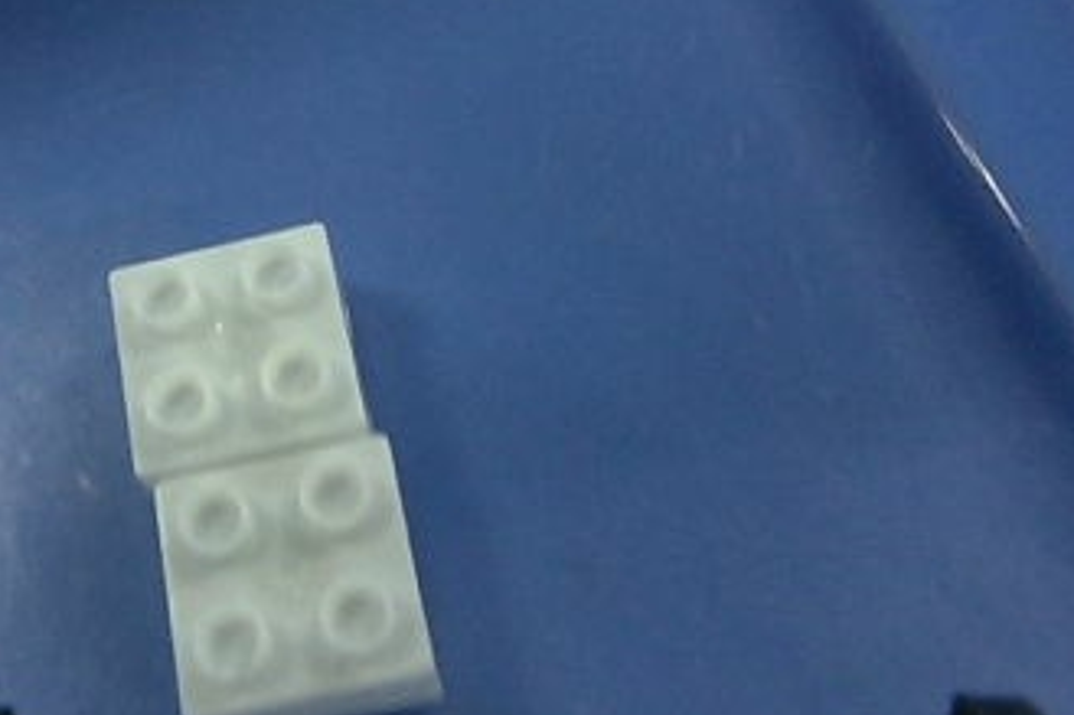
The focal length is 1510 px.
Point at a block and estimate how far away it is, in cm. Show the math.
Location: (295, 592)
Edges: (172, 617), (411, 566)
Apparent size = √((411 − 172)² + (617 − 566)²) = 244 px
Physical size ≈ 3.1 cm
Depth = focal length × physical size ÷ apparent size = 1510 × 3.1 ÷ 244 = 19.2 cm
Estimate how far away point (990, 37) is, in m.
0.225
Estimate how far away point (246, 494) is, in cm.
19.9
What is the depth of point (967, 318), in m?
0.219
